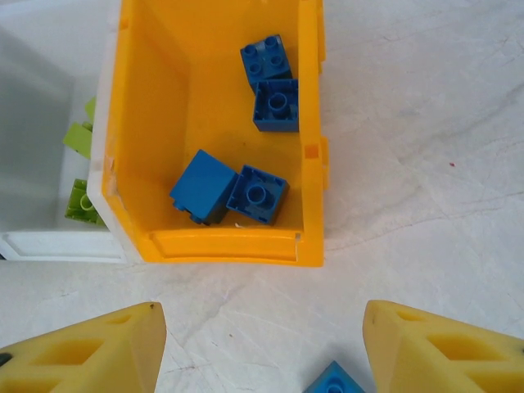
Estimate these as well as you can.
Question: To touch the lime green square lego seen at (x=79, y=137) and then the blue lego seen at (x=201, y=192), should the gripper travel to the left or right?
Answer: Right.

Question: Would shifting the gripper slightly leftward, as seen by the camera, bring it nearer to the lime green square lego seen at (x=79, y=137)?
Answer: Yes.

